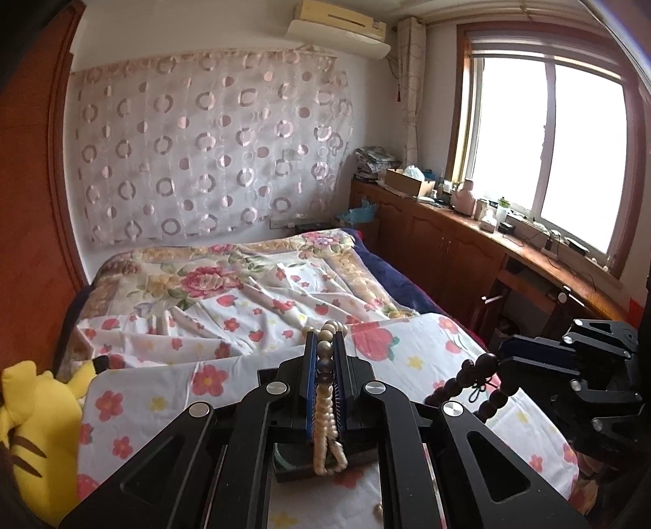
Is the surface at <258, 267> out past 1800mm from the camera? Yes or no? no
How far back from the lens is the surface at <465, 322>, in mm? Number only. 1335
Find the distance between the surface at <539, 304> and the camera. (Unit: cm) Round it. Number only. 91
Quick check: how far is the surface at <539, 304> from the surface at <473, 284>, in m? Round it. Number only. 0.43
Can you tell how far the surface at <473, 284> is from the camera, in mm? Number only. 1261
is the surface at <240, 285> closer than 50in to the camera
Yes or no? yes
